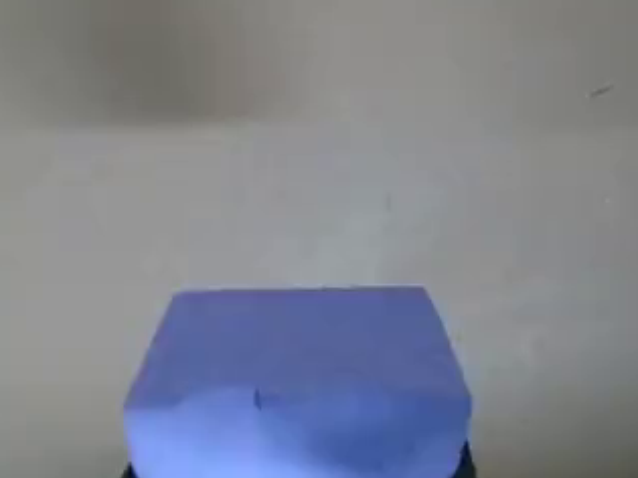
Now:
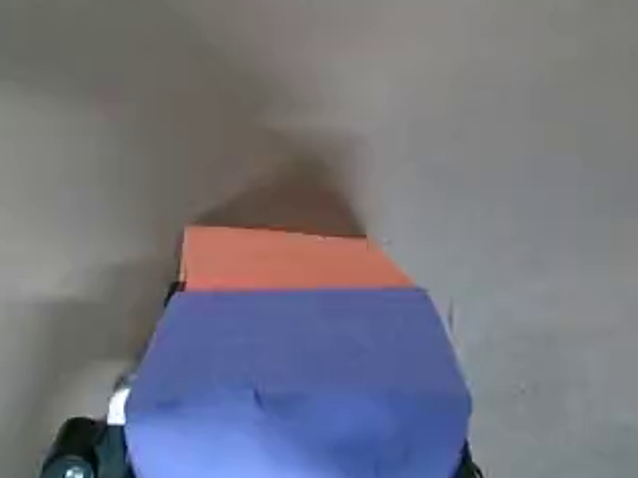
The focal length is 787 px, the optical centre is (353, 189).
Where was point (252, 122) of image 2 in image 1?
[221, 44]
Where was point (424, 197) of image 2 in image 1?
[362, 104]
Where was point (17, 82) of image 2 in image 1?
[34, 13]
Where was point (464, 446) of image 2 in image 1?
on the gripper
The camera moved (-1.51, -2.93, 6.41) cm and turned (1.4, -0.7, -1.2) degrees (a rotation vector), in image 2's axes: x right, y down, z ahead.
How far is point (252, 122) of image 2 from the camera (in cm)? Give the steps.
In image 1: (221, 44)
Lens distortion: small
Corrected for the turn = (221, 44) rotated by (-1.4, 0.7, 1.2) degrees = (234, 61)
Parallax in y = 61 - 122 = -61 px
Pixels from centre = 61 - 189 = -128 px
Depth = (focal length * move down - pixels from centre * move ahead) / parallax = (787 * (-2.93) - (-128) * 6.41) / (-61) = (-2305.91 - (-820.48)) / (-61) = -1485.43 / (-61) = 24.4 cm
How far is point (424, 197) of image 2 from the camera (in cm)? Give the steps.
In image 1: (362, 104)
Lens distortion: small
Corrected for the turn = (362, 104) rotated by (-1.4, 0.7, 1.2) degrees = (373, 124)
Parallax in y = 124 - 197 = -73 px
Pixels from centre = 124 - 189 = -65 px
Depth = (focal length * move down - pixels from centre * move ahead) / parallax = (787 * (-2.93) - (-65) * 6.41) / (-73) = (-2305.91 - (-416.65)) / (-73) = -1889.26 / (-73) = 25.9 cm
